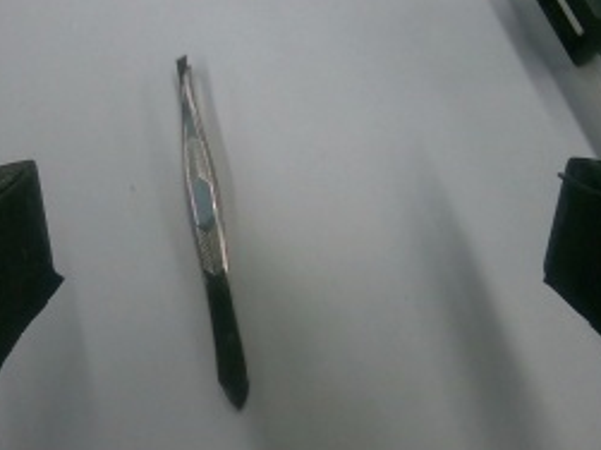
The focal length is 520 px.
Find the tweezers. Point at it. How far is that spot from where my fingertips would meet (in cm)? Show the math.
Where the fingertips would meet: at (300, 228), depth: about 11.2 cm
Tweezers: at (199, 171), depth: about 13.5 cm
Forward = object depth - fingertip depth = 13.5 - 11.2 = 2.3 cm
Right of the fingertips: about -2.4 cm
Down from the fingertips: about -1.3 cm
Total distance = sqrt(forward^2 + right^2 + down^2) = sqrt(2.3^2 + (-2.4)^2 + (-1.3)^2) = 3.6 cm
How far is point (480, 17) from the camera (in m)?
0.14
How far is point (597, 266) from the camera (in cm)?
7.7
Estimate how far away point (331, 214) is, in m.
0.13
